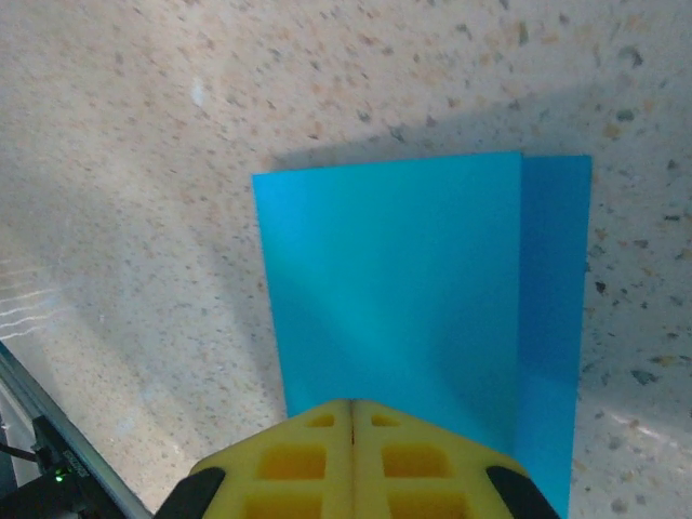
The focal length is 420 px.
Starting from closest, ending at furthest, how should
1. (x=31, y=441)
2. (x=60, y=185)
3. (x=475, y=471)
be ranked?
(x=475, y=471), (x=60, y=185), (x=31, y=441)

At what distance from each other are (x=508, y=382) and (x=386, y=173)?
0.055 metres

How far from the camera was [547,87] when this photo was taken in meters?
0.090

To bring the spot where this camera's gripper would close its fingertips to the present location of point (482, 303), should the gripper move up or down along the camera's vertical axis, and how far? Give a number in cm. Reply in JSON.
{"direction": "up", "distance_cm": 2.6}

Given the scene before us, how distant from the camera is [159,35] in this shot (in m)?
0.172

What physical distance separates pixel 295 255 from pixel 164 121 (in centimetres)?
10.4

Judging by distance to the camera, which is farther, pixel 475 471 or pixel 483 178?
pixel 483 178

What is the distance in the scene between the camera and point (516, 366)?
0.091 metres

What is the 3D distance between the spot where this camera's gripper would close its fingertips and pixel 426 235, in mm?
44

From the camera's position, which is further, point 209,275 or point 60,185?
point 60,185

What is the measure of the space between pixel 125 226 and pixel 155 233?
0.031 m

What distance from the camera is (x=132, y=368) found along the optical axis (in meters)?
0.266

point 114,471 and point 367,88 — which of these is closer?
point 367,88

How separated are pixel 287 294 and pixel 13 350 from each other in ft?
1.658

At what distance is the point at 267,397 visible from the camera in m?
0.179

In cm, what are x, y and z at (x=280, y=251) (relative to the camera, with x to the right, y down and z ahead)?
(-2.1, -0.4, 13.2)

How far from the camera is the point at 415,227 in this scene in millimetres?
97

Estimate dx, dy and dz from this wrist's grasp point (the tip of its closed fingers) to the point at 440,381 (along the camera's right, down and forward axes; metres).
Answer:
(0.021, -0.006, 0.010)

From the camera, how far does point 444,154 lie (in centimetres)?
10.7

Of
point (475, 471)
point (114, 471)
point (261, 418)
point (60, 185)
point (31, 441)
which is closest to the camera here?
point (475, 471)

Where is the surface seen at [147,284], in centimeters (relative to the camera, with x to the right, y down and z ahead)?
(-10.8, 1.1, 22.8)

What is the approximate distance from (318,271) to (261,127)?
60 mm

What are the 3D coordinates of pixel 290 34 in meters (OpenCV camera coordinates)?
(-0.018, -0.071, 0.130)

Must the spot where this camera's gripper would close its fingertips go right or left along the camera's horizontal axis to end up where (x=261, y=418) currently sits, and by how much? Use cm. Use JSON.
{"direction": "left", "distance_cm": 4.0}

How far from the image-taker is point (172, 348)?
0.225 metres

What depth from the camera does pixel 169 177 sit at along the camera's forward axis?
0.625 ft

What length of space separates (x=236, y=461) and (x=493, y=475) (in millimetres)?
39
